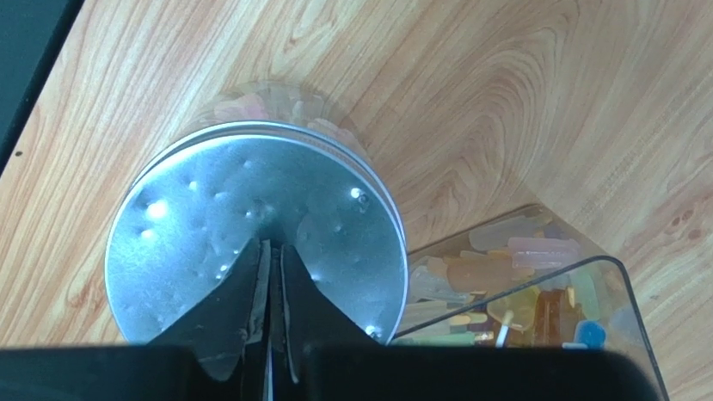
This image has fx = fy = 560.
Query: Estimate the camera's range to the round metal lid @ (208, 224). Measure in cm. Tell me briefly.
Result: The camera is separated from the round metal lid @ (208, 224) by 14.3 cm.
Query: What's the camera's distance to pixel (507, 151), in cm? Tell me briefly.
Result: The z-distance from the camera to pixel (507, 151) is 25.3 cm.
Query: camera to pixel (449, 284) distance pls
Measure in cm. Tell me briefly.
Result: The estimated depth of pixel (449, 284) from the camera is 25.5 cm.
